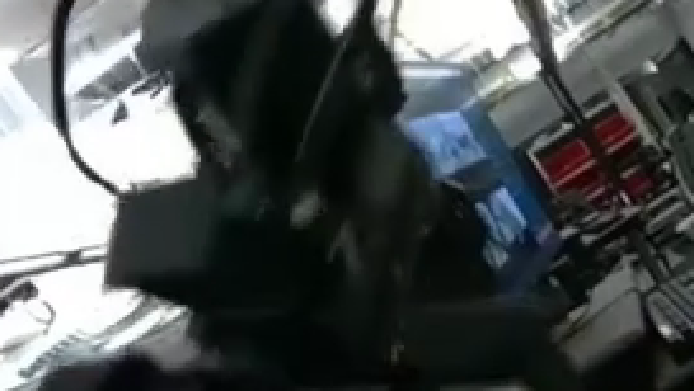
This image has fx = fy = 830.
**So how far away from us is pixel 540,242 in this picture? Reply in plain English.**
Roughly 148.0 centimetres.

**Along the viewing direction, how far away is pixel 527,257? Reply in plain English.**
Around 137.7 centimetres.

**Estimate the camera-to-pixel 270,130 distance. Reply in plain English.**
It's roughly 28.3 centimetres from the lens.

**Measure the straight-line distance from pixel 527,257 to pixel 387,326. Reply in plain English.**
Estimated: 113.5 centimetres.

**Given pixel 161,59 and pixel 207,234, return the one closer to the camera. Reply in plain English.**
Pixel 207,234 is in front.

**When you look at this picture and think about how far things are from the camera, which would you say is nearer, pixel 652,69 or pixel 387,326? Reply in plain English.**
Pretty sure it's pixel 387,326.

